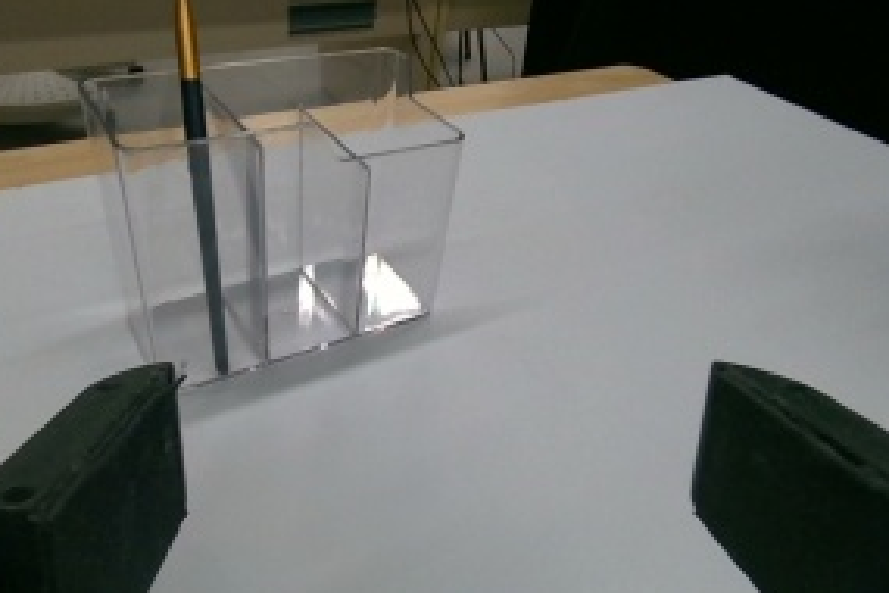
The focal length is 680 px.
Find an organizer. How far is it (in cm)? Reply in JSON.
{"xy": [332, 154], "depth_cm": 23.0}
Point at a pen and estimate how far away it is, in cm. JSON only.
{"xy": [185, 42], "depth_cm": 23.9}
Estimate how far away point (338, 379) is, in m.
0.276
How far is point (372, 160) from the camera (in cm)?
24.0
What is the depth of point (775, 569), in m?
0.081
